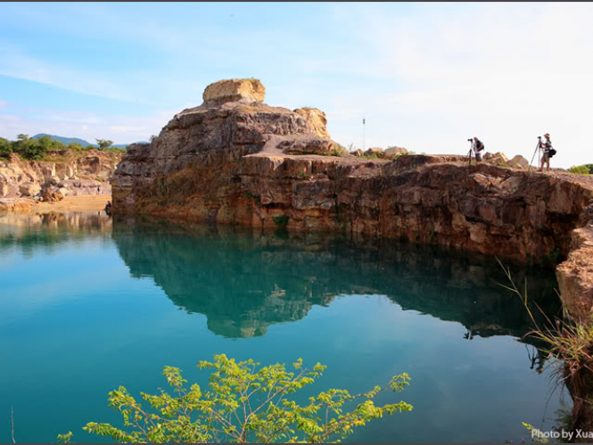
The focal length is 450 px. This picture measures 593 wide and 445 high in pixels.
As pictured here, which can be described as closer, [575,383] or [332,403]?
[332,403]

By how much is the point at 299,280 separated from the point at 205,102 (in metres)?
33.1

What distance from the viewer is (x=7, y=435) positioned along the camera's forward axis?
7520 mm

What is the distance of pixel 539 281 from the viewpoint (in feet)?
52.4

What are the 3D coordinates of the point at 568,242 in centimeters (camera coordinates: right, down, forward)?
(1023, 74, 1667)

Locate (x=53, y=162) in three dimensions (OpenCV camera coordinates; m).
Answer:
(-33.30, -8.18, 61.82)

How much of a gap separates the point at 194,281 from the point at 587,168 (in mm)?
19449

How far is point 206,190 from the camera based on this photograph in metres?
38.9

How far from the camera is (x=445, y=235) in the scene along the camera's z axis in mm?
23588

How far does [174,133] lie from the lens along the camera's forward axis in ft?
137

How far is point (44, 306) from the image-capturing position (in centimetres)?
1483

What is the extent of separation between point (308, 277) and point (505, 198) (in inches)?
364

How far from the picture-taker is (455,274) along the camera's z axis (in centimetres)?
1810

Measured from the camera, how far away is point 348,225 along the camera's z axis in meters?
30.2

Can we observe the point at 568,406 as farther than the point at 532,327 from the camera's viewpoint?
No

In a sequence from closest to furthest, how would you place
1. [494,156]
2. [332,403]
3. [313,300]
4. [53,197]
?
1. [332,403]
2. [313,300]
3. [494,156]
4. [53,197]

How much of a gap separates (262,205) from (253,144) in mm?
6113

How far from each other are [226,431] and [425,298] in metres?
11.3

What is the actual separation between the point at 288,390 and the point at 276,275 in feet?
43.8

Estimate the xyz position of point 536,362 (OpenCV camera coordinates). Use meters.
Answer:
(5.35, 3.12, 9.90)

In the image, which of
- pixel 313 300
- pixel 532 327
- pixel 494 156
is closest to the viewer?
pixel 532 327

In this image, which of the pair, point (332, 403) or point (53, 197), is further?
point (53, 197)

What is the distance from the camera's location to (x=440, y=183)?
77.0ft
